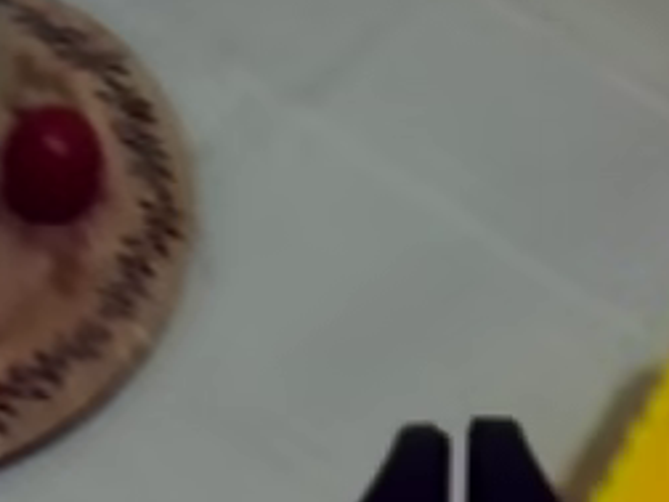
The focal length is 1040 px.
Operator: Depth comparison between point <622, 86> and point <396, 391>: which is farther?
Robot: Point <622, 86>, it's more distant.
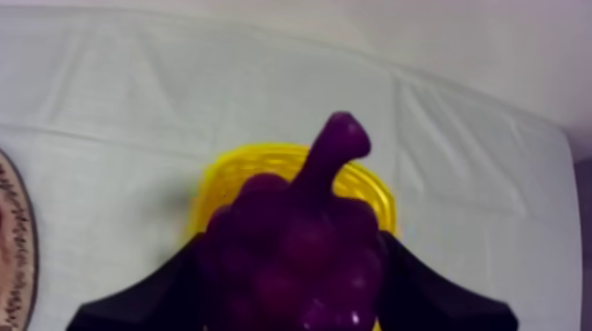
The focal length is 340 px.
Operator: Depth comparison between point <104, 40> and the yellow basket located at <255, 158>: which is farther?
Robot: Point <104, 40>, it's more distant.
